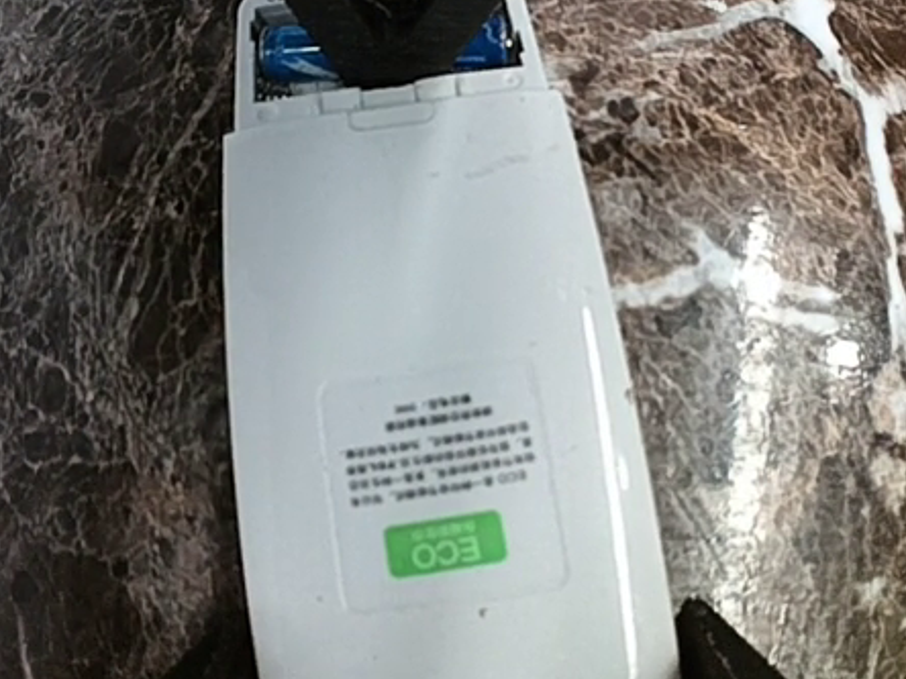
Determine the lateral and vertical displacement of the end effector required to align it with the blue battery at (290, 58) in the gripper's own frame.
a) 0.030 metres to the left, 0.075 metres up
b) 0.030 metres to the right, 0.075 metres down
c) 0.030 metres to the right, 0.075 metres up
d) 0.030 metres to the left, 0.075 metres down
a
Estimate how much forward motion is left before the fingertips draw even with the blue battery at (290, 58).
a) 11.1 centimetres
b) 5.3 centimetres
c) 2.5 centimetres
b
